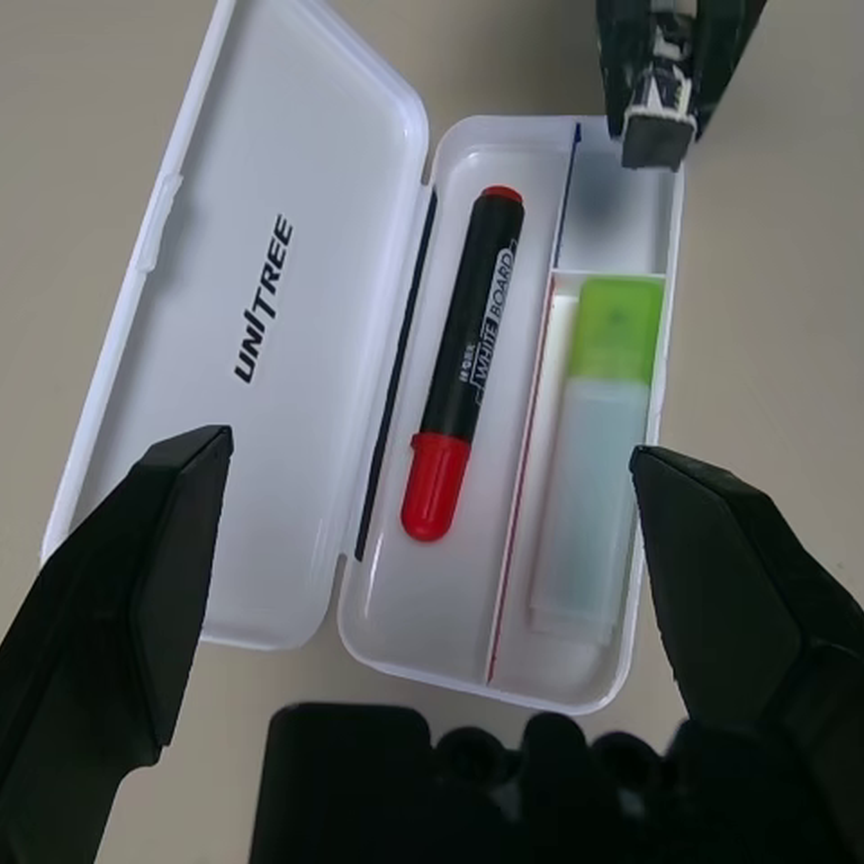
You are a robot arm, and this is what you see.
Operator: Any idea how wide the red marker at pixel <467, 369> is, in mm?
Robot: I'd estimate 18 millimeters.
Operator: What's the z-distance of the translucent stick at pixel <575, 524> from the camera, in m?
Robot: It's about 0.216 meters away.
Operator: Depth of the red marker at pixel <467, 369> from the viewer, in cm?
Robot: 23.2 centimeters from the camera.
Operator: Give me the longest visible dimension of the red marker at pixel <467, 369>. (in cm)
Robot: Estimated 12.7 centimeters.
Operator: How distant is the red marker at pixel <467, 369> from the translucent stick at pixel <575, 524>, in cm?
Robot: Around 6.0 centimeters, point to point.
